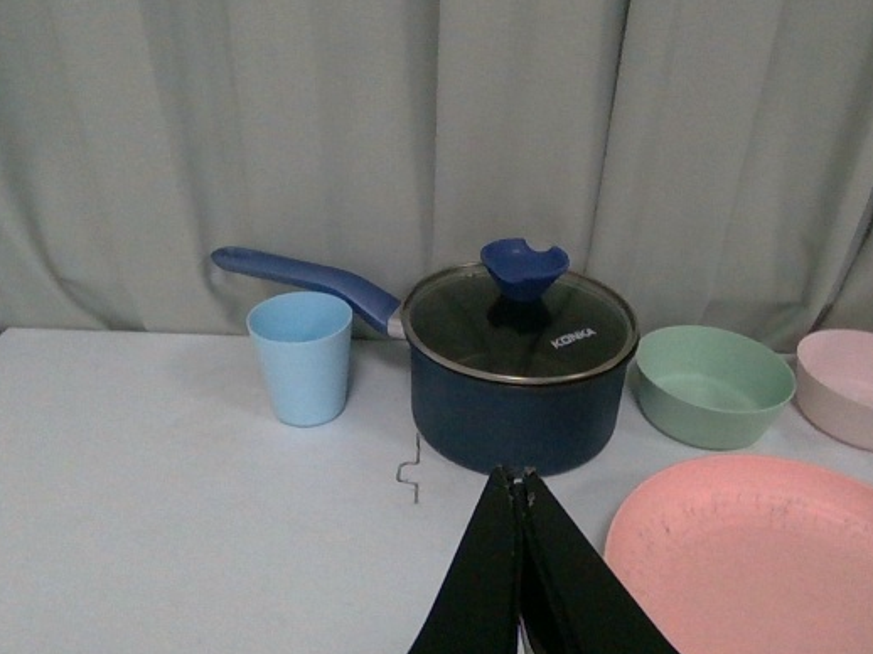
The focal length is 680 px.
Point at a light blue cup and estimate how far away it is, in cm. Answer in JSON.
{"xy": [317, 371], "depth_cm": 48.9}
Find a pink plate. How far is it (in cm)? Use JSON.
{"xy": [819, 599], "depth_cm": 38.7}
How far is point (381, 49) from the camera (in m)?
0.464
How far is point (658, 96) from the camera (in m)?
0.470
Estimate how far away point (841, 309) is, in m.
0.584
